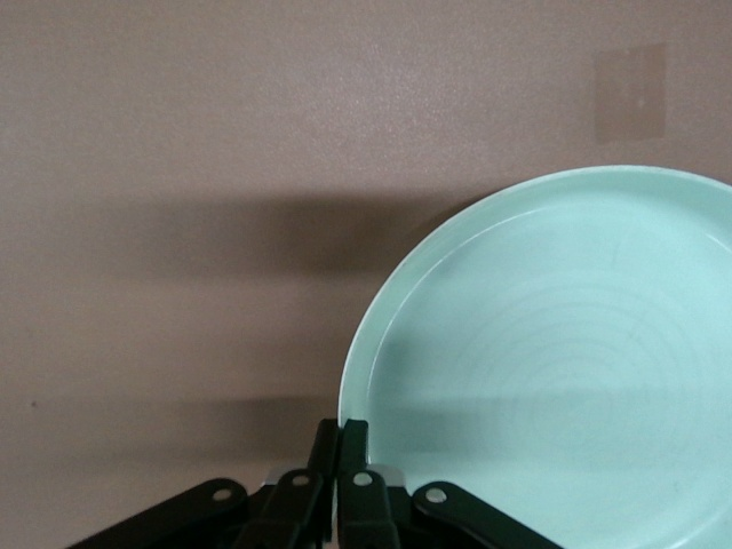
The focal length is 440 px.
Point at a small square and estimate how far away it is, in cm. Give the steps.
Pixel: (629, 74)
Edges: (630, 49), (631, 140)
Size in the image = √((631 - 630)² + (140 - 49)²) = 91 px
True size ≈ 3.0 cm
Distance from the camera = focal length · true size / size in the image = 440 · 3.0 / 91 = 14.5 cm
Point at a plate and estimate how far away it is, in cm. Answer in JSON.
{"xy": [540, 360], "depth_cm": 17.2}
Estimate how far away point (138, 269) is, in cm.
16.9
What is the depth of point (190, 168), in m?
0.159
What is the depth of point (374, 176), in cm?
15.8
